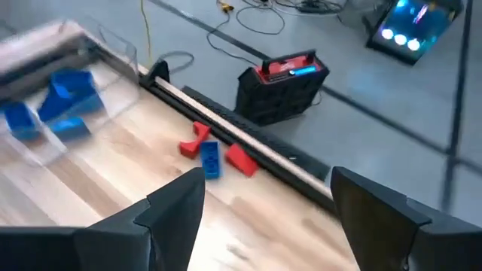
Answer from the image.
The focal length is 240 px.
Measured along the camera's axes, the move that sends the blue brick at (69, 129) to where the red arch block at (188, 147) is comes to 20 cm right, 3 cm down and 2 cm forward.
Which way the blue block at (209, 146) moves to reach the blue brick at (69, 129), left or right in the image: left.
